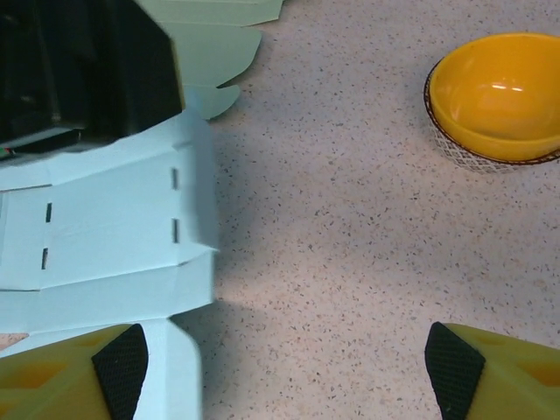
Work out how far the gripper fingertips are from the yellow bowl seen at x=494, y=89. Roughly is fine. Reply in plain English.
29cm in a straight line.

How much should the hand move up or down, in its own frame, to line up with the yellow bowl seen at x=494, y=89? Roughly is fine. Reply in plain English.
Move the gripper 4cm up.

